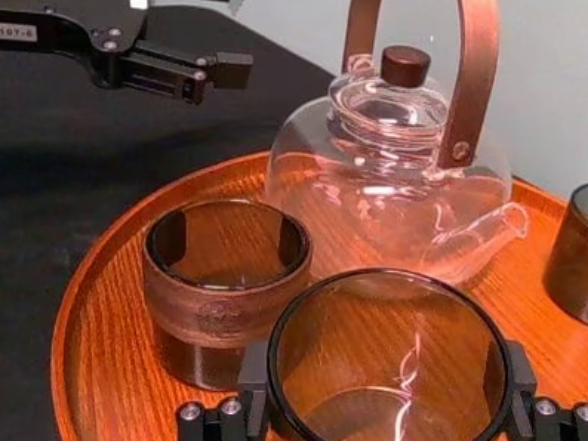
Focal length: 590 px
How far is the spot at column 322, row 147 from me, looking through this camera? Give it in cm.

About 30.5 centimetres

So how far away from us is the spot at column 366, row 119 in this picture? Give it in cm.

About 29.4 centimetres

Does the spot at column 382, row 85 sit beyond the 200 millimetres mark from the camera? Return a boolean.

True

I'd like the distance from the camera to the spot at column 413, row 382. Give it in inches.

About 8.0 inches

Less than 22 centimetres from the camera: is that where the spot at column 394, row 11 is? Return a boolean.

False

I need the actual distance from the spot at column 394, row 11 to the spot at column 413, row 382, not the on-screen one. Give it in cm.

About 42.5 centimetres

